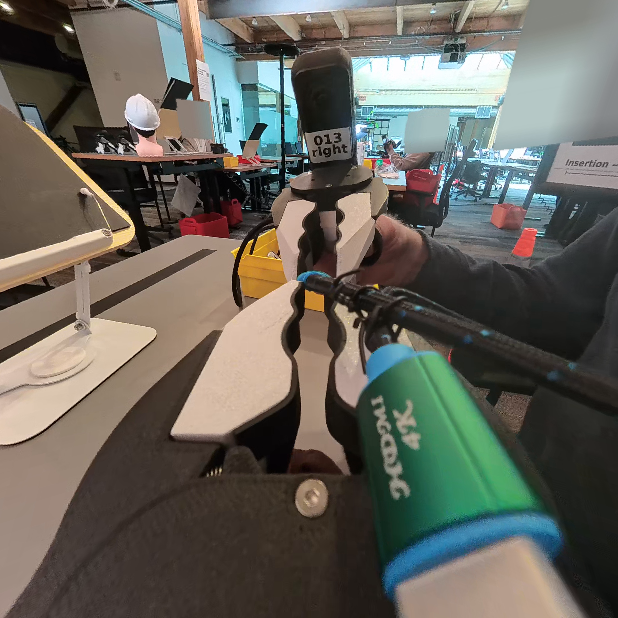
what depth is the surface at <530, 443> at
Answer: ~26.5cm
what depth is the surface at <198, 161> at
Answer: ~278.9cm
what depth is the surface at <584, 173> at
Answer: ~52.8cm
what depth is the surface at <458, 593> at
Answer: ~3.9cm
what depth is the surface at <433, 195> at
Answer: ~238.1cm
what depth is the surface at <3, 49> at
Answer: ~492.3cm
